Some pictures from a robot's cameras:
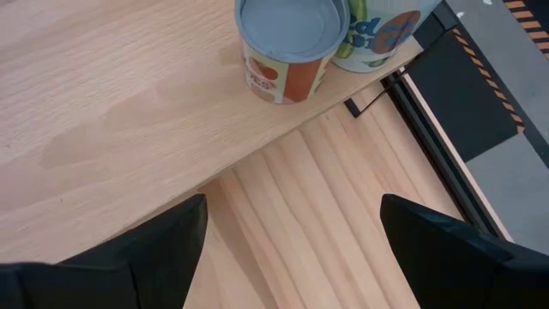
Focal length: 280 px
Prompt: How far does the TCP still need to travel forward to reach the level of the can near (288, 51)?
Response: Close to 7.4 cm.

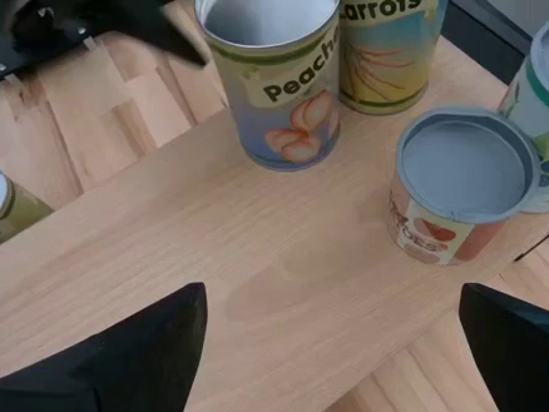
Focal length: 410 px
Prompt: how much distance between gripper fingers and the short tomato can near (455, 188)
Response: I estimate 11.2 cm.

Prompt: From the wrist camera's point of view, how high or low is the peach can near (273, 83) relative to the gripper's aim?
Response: Nudge it 5.2 cm up.

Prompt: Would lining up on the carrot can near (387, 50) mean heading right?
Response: Yes

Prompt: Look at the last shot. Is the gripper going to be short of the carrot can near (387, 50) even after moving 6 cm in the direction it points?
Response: Yes

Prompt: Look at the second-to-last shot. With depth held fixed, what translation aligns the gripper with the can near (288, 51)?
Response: Needs 0.1 cm to the left and 5.6 cm up to point at the can near (288, 51).

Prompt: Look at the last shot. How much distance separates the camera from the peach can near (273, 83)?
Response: About 19.0 cm from the camera.

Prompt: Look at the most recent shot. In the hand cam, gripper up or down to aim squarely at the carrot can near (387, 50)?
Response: Move the hand up.

